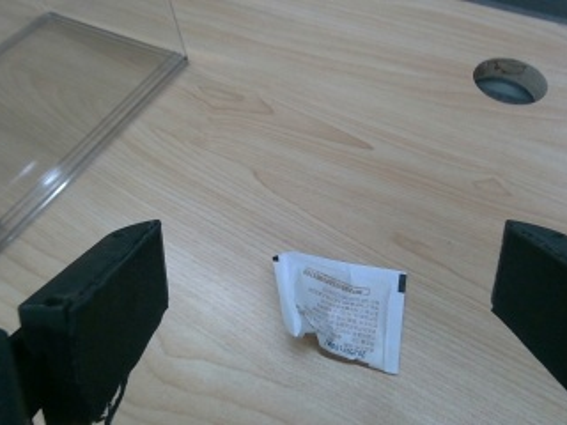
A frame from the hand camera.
Give me the range from the camera to point x=135, y=146. No need to be exact.
=> 0.25m.
Give me the range from the camera to point x=277, y=107. No need to be exact.
=> 0.26m.
Give me the range from the camera to point x=275, y=32. No need to be exact.
=> 0.31m.
Give me the range from the camera to point x=385, y=46. No need to be exact.
=> 0.29m.
Give me the range from the camera to point x=165, y=346. No need to be exact.
=> 0.18m.
